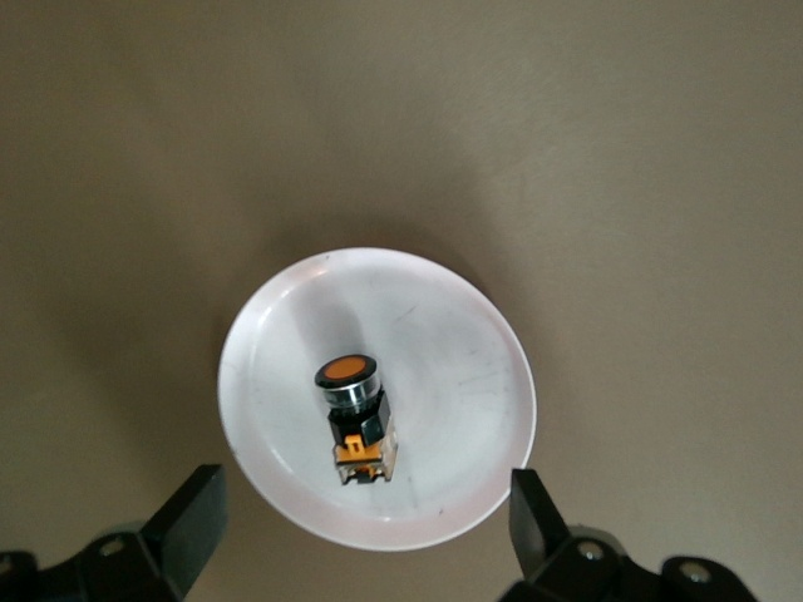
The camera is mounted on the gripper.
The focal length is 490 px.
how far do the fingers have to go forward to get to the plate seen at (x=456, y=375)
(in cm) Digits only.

12.2

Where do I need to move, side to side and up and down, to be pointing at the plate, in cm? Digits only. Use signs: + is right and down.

(4.2, -0.3)

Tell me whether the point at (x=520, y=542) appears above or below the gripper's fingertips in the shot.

below

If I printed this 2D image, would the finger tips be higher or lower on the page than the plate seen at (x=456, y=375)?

lower

